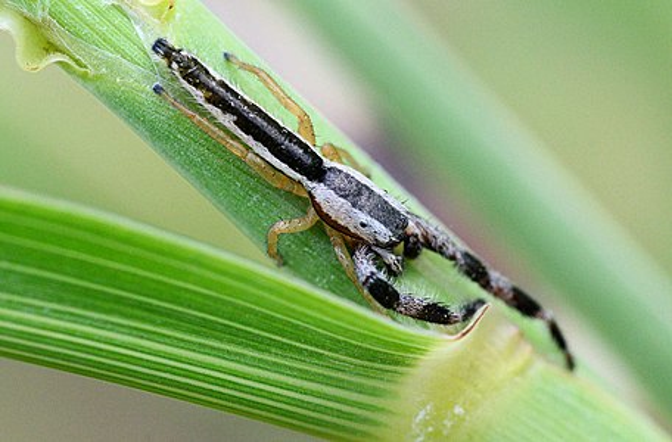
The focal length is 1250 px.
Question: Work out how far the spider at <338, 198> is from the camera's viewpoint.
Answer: Around 4.0 cm.

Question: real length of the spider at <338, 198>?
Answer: About 1.6 cm, I think.

